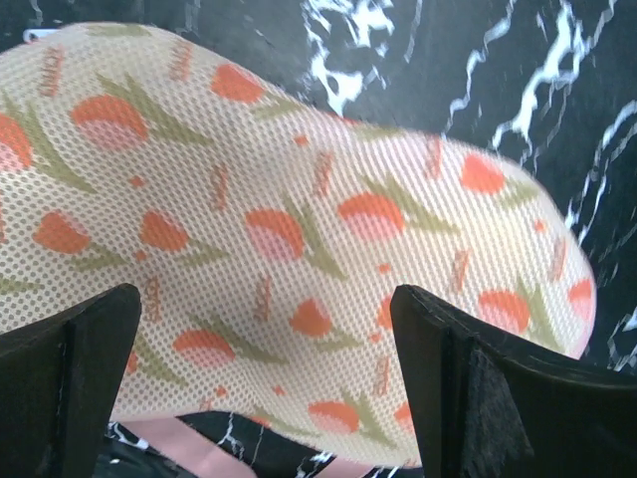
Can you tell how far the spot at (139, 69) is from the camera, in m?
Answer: 0.162 metres.
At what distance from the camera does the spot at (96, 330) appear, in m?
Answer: 0.109 metres.
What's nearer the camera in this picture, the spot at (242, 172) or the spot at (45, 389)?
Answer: The spot at (45, 389).
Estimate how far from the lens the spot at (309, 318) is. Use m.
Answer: 0.194 metres.
